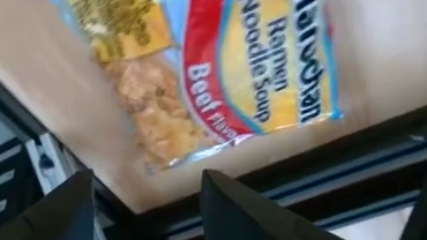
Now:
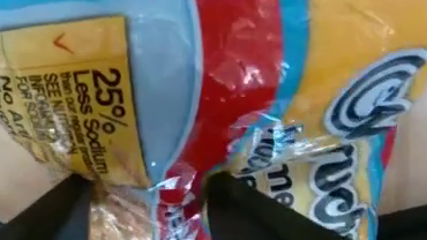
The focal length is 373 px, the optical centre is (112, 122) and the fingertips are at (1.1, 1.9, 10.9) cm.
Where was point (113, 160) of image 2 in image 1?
[152, 30]
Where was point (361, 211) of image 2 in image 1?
[322, 71]
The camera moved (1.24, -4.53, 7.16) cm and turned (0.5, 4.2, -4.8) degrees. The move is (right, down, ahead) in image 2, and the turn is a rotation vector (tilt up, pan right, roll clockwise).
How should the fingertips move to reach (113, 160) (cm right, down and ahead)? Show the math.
In image 1: (152, 30)
Lens distortion: small
Without the rotation = (152, 30) rotated by (-0.5, -4.2, 4.8) degrees = (132, 36)
Parallax in y = 36 - 160 = -124 px
Pixels from centre = 36 - 122 = -86 px
Depth = (focal length × move down - pixels from centre × move ahead) / parallax = (373 × (-4.53) - (-86) × 7.16) / (-124) = (-1689.69 - (-615.76)) / (-124) = -1073.93 / (-124) = 8.7 cm
Right of the camera = (x - centre x) × depth / focal length = (113 - 112) × 8.7 / 373 = 0.0 cm
Down from the camera = (y - centre y) × depth / focal length = (160 - 122) × 8.7 / 373 = 0.9 cm
Offset = (right, down, depth) - fingertips = (0.0, 0.9, 8.7) - (1.1, 1.9, 10.9) = (-1.1, -1.0, -2.2) cm
If I closed now, would that point be between the fingertips? maybe
